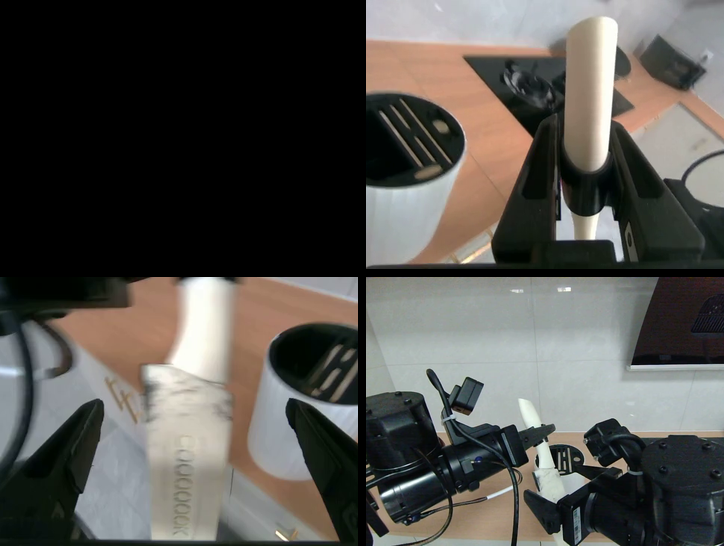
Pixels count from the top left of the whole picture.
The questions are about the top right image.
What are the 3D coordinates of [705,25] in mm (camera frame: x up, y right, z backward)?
(835, 1228, -1754)

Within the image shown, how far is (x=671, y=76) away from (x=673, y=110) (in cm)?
35.7

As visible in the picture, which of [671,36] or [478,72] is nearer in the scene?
[478,72]

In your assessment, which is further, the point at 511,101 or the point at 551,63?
the point at 551,63

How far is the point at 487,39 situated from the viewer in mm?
912

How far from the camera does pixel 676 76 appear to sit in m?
1.78

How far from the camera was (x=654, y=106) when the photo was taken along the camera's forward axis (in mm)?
1366

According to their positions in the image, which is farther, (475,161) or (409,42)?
(409,42)

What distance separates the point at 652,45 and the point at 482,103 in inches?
63.65

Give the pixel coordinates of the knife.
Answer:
(591, 82)

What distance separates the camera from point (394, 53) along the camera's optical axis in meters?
0.65

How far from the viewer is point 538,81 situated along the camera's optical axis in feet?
2.99

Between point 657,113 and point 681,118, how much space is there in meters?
0.32

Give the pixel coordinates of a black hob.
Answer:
(487, 63)

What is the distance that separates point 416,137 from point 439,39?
61.5cm

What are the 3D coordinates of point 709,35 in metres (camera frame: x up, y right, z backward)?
(0.760, 1.262, -1.750)

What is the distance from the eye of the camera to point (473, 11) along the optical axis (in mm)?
792

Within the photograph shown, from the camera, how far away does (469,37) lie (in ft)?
2.82

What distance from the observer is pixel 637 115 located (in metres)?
1.16
